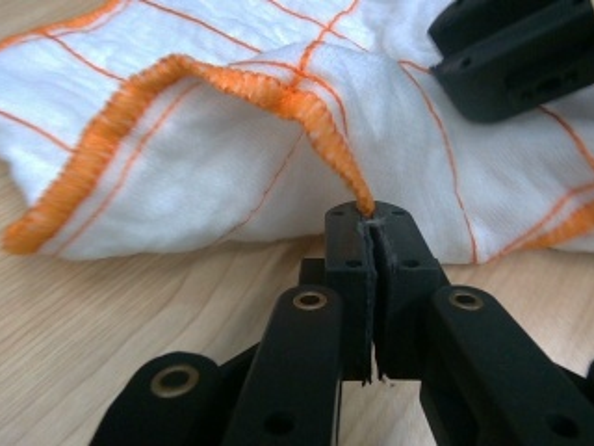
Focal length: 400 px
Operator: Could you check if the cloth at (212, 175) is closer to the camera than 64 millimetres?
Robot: no
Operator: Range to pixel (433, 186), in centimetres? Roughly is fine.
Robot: 11
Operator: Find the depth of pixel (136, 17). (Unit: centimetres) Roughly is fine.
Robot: 19
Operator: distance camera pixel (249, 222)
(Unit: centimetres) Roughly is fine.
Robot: 12
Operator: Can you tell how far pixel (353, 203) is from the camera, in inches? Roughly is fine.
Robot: 4
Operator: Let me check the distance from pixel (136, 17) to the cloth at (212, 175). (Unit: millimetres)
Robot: 127
